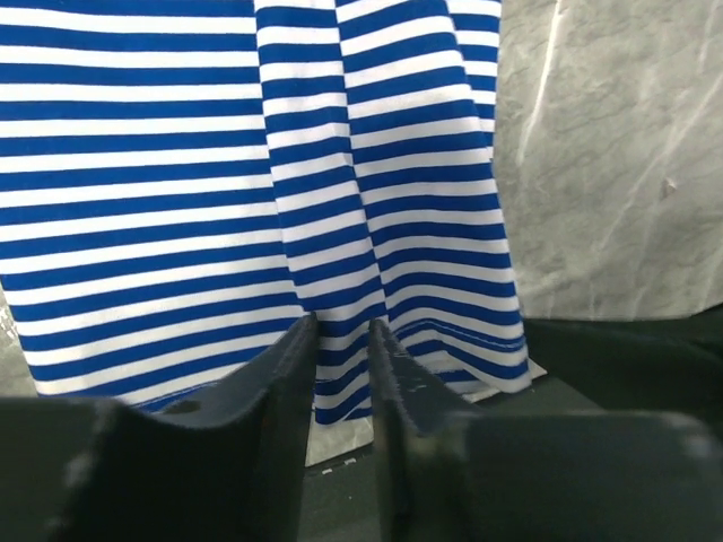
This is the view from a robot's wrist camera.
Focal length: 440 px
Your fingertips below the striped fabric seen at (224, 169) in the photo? Yes.
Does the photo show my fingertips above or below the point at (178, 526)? The fingertips appear above the point at (178, 526) in the photo.
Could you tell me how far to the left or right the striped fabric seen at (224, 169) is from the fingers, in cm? Just about 4cm left.
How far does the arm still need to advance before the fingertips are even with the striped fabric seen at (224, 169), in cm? 4cm or so.
